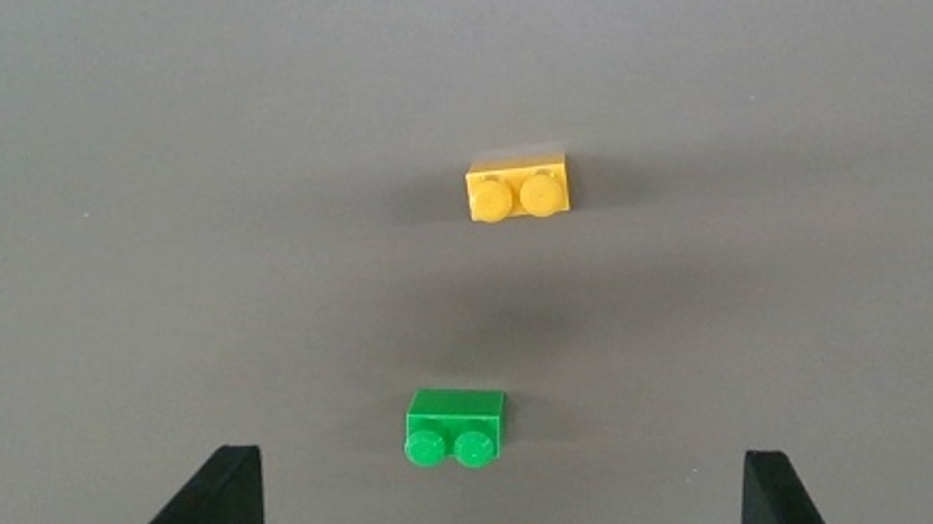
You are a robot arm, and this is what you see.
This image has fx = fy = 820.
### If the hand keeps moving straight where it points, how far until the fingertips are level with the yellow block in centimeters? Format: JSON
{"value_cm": 35.6}

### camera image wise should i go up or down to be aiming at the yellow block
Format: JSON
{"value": "up"}

